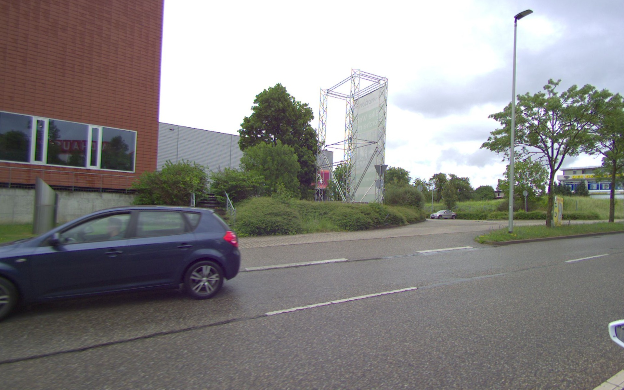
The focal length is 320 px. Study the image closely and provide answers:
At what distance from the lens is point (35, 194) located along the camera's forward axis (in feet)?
53.7

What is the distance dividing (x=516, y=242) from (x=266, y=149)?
15.1m

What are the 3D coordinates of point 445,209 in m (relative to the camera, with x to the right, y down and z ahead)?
(20.36, 1.82, 49.91)

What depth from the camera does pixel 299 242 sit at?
11436 millimetres

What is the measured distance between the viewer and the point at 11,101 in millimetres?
17088

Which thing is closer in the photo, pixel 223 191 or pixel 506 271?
pixel 506 271

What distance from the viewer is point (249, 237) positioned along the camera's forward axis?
5.47m

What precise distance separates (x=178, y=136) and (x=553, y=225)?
46.5m

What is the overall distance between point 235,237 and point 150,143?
18578mm

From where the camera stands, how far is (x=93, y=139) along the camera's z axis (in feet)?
76.8

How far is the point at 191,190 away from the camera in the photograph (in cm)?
1616

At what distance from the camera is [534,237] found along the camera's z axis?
14.7 m

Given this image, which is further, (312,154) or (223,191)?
(312,154)

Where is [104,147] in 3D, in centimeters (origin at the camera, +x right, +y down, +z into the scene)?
(-1565, -358, 2381)

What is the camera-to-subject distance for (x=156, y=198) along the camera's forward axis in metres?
16.9

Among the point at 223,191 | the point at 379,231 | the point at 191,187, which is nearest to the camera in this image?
the point at 379,231

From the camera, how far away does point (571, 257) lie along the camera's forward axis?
902 centimetres

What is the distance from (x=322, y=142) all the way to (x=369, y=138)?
3776mm

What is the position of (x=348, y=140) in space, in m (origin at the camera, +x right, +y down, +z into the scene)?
(2.20, -3.57, 20.92)

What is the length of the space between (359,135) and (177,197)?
48.0 feet

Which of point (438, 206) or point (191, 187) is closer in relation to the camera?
point (191, 187)

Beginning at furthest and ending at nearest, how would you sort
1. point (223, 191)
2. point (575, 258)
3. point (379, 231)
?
point (223, 191)
point (379, 231)
point (575, 258)

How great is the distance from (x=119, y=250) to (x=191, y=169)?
14528mm
